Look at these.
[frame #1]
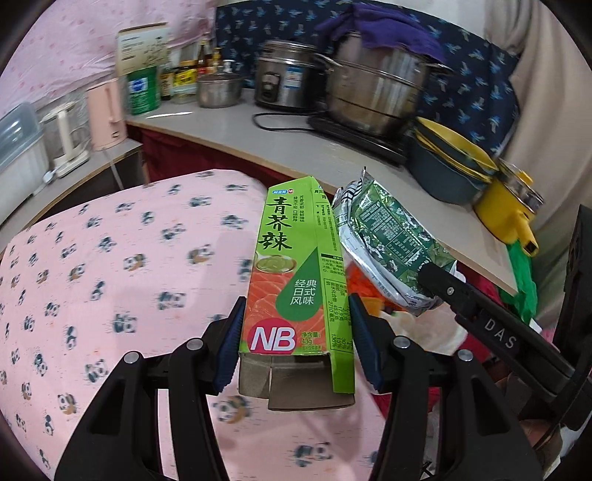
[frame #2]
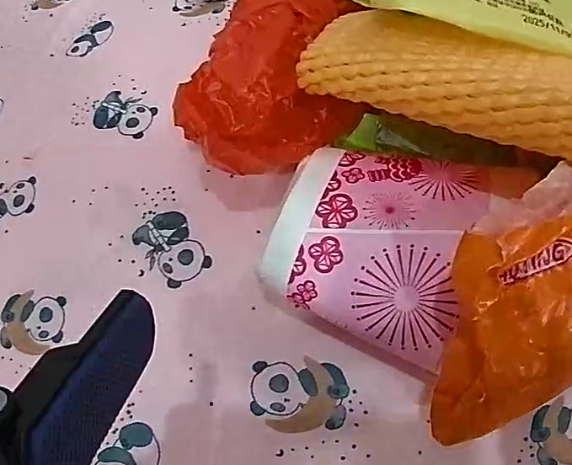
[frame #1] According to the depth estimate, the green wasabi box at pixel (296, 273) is 12 cm from the camera.
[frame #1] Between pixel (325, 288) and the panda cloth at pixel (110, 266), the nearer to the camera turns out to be pixel (325, 288).
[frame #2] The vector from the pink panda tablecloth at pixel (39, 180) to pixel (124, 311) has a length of 16 cm.
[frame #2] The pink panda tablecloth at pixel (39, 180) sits 24 cm from the camera.
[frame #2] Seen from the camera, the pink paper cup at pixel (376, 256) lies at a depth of 16 cm.
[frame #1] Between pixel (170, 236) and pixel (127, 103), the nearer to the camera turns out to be pixel (170, 236).
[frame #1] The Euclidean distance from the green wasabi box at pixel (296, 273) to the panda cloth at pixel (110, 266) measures 30 cm.
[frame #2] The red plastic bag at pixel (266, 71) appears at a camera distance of 17 cm.
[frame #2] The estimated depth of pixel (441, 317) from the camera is 15 cm.
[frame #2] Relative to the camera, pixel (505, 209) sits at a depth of 12 cm.
